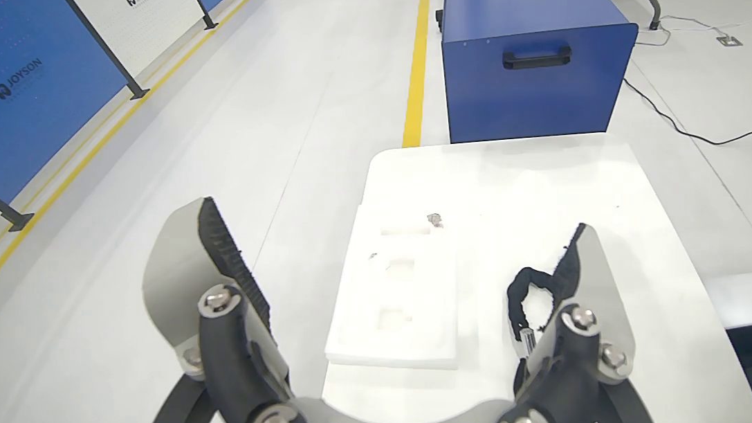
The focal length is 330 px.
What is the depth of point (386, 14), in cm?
299.8
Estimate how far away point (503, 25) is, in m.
0.74
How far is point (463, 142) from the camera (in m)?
0.90
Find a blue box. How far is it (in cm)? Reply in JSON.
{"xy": [536, 59], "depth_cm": 70.2}
